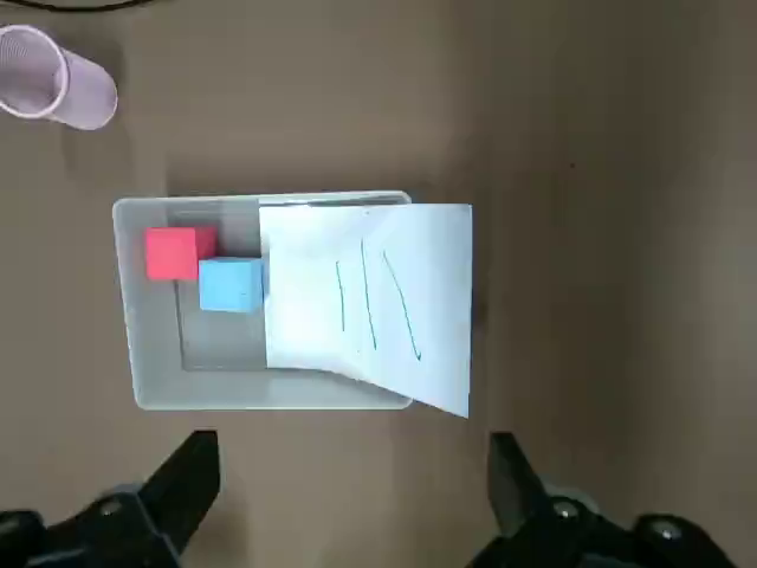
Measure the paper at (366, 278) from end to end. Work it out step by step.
Actual size ≈ 21.4 cm
Edge pixels: (366, 207), (366, 380)
Apparent size = 380 − 207 = 173 px
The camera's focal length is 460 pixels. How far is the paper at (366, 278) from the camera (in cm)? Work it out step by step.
Depth = focal length × actual size ÷ apparent size = 460 × 21.4 ÷ 173 = 56.9 cm
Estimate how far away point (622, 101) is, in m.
0.548
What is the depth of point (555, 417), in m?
0.619
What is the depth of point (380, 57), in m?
0.550
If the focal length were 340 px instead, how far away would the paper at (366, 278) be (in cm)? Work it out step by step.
Depth = focal length × actual size ÷ apparent size = 340 × 21.4 ÷ 173 = 42.1 cm
